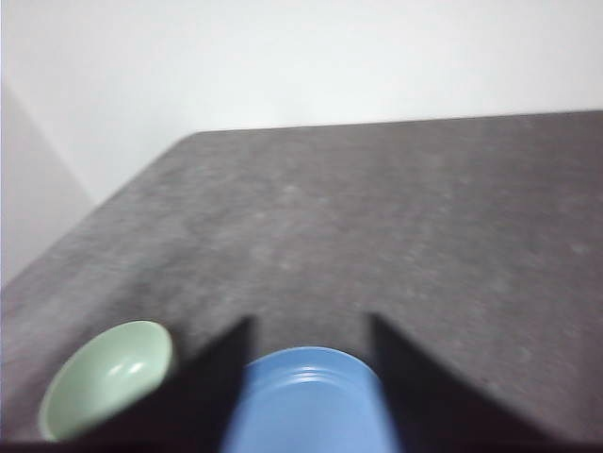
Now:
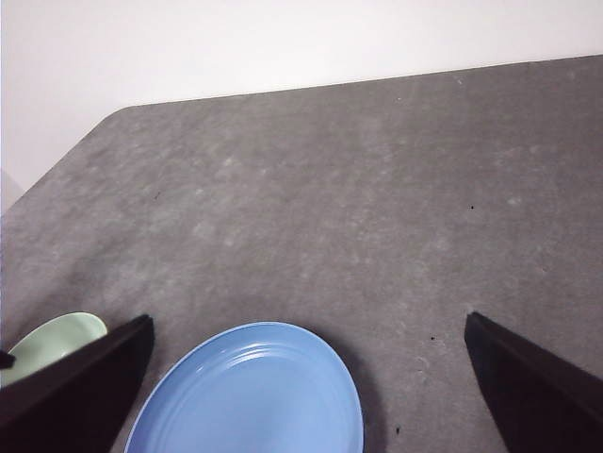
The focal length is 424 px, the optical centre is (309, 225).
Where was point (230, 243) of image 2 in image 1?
[286, 266]
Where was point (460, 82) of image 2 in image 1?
[527, 126]
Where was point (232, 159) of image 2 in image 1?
[293, 187]
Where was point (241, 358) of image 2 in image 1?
[291, 379]
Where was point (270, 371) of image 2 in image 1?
[319, 396]
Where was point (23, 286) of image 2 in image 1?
[93, 290]
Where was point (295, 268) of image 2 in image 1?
[348, 297]
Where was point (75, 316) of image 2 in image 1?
[140, 324]
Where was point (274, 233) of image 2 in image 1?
[330, 261]
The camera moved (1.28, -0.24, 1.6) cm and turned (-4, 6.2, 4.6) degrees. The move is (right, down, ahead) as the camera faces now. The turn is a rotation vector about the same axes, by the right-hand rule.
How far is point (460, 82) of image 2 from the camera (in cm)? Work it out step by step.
In image 1: (527, 126)
Lens distortion: small
Without the rotation = (527, 126) rotated by (4, -6.2, -4.6) degrees = (466, 85)
Disparity in x = 466 - 460 = 6 px, too small to triangulate
Depth by eye ≈ 62.3 cm
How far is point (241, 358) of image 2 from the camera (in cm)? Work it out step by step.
In image 1: (291, 379)
Lens distortion: small
Without the rotation = (291, 379) rotated by (4, -6.2, -4.6) degrees = (257, 350)
Disparity in x = 257 - 241 = 16 px
Pixels from centre = 257 - 309 = -52 px
Depth = (focal length × move right - pixels from centre × move ahead) / disparity = (424 × 1.28 - (-52) × 1.6) / 16 = (542.72 - (-83.2)) / 16 = 625.92 / 16 = 39.1 cm
